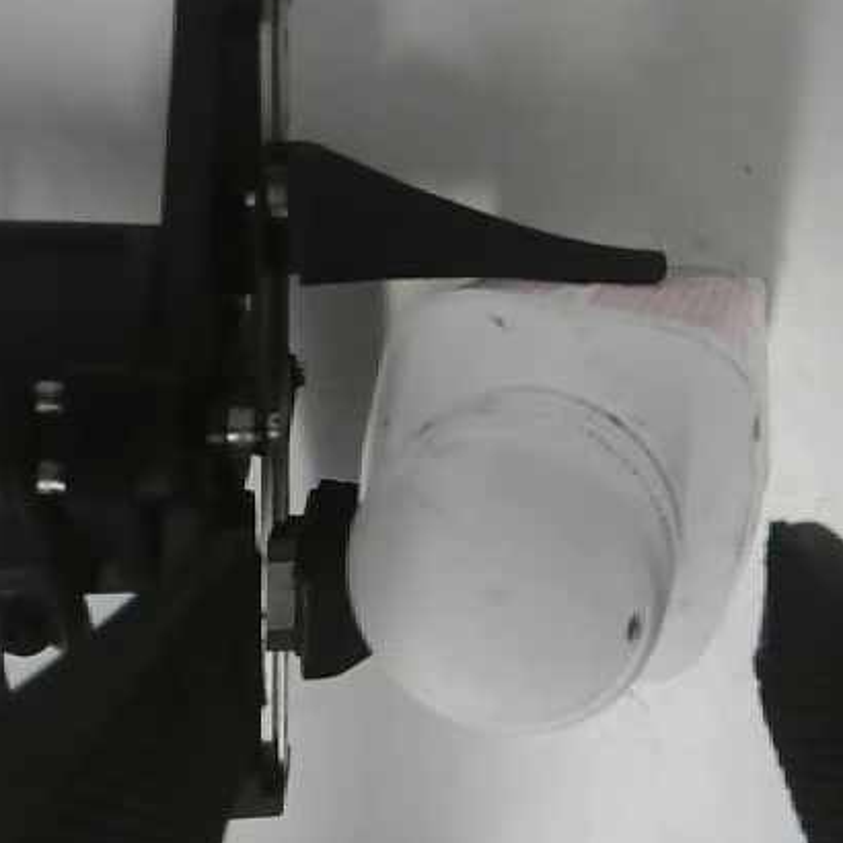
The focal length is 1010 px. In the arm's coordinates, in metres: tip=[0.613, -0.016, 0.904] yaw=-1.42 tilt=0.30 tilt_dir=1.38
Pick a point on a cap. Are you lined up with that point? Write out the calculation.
Cap: pixel (519, 560)
Where the gripper would land: (512, 599)
Error right in the image ≈ 0.002 m
Error up in the image ≈ 0.008 m
Image right, in the arm's axes = (cos(yaw), sin(yaw)) = (cos(-1.42), sin(-1.42)) = (0.150, -0.989)
Image up, in the arm's axes = (-sin(yaw), cos(yaw)) = (0.989, 0.150)
Move = error right × image right + error up × image up = 0.002 × (0.150, -0.989) + 0.008 × (0.989, 0.150) = (0.008, -0.001) m
Target = tip + move = (0.613, -0.016) + (0.008, -0.001) = (0.621, -0.017) m
Distance to move = √(0.008² + (-0.001)²) = 0.008 m
Lined up (within 0.02 m)? 0.008 < 0.02, so yes
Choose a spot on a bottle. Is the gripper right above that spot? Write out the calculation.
Bottle: pixel (704, 373)
Where the gripper would land: (512, 599)
Error right in the image ≈ 0.020 m
Error up in the image ≈ 0.022 m
Image right, in the arm's axes = (cos(yaw), sin(yaw)) = (cos(-1.42), sin(-1.42)) = (0.150, -0.989)
Image up, in the arm's axes = (-sin(yaw), cos(yaw)) = (0.989, 0.150)
Move = error right × image right + error up × image up = 0.020 × (0.150, -0.989) + 0.022 × (0.989, 0.150) = (0.025, -0.016) m
Target = tip + move = (0.613, -0.016) + (0.025, -0.016) = (0.638, -0.032) m
Distance to move = √(0.025² + (-0.016)²) = 0.030 m
Lined up (within 0.02 m)? 0.030 ≥ 0.02, so no
